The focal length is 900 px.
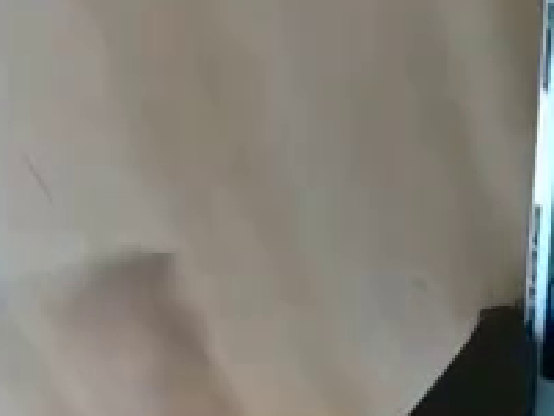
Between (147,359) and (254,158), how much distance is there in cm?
3.2

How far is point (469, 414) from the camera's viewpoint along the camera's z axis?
0.245ft

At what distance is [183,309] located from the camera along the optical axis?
11.5cm

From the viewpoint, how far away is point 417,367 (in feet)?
0.37

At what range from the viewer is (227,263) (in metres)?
0.11

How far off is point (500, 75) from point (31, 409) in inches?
2.96

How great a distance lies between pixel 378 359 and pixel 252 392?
0.02m

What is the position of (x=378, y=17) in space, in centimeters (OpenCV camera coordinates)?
(1.1, -2.0, 9.4)

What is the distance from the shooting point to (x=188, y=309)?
0.12m

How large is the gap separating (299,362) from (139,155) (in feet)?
0.11

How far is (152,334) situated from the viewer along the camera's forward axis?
0.12 m

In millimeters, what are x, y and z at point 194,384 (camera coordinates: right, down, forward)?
(-10, 23, 120)

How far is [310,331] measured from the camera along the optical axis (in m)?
0.11

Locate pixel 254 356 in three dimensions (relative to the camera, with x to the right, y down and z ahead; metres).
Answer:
(-0.002, 0.019, 0.117)

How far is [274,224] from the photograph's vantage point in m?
0.11

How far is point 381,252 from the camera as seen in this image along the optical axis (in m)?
0.11
